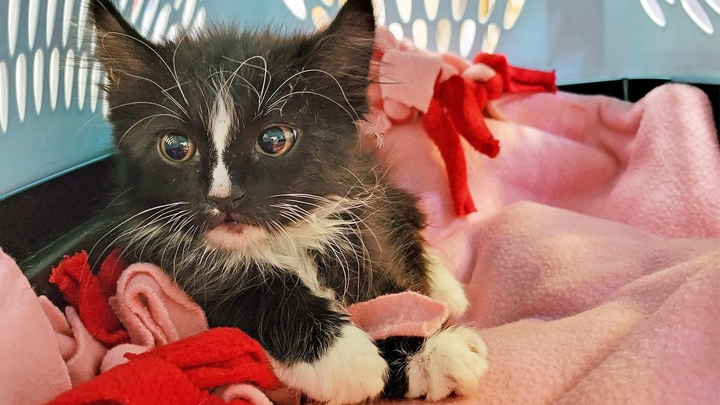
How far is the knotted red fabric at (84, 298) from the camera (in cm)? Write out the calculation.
Edges: (111, 252), (110, 347)
Actual size ≈ 3.0 cm
Apparent size = sqrt((111 - 110)^2 + (347 - 252)^2) = 95 px
Focal length ≈ 640 px
Depth = focal length * actual size / apparent size = 640 * 3.0 / 95 = 20.2 cm
